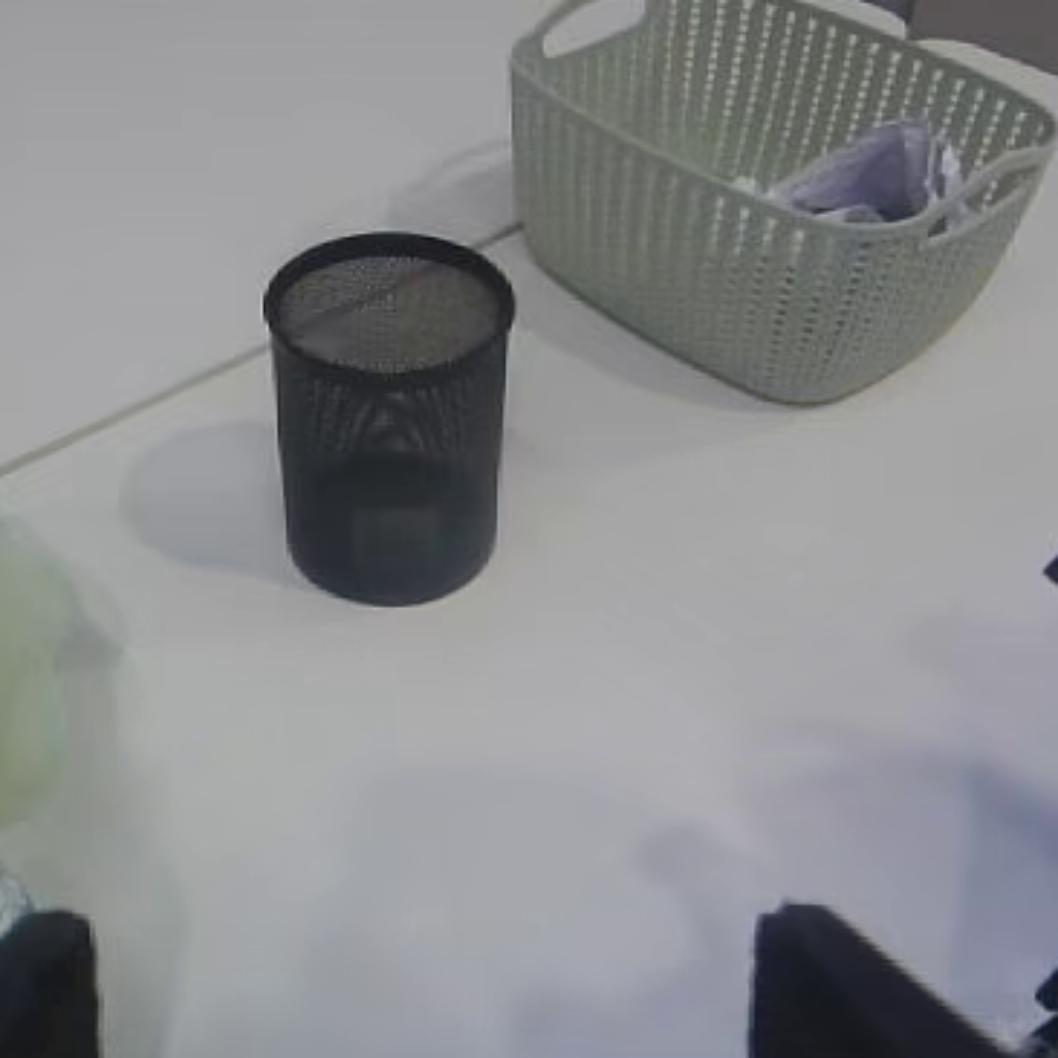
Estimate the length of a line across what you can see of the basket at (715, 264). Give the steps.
Real size ~ 22.5 cm
Edge pixels: (512, 52), (979, 293)
Size in pixels = sqrt((979 - 512)**2 + (293 - 52)**2) = 526 px
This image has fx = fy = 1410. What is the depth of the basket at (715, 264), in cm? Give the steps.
Distance from the camera = focal length * real size / size in pixels = 1410 * 22.5 / 526 = 60.3 cm
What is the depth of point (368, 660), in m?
0.499
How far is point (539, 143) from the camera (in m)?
0.621
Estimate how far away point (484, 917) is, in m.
0.424
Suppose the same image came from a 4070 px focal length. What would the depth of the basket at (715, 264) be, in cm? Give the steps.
Distance from the camera = focal length * real size / size in pixels = 4070 * 22.5 / 526 = 174.1 cm
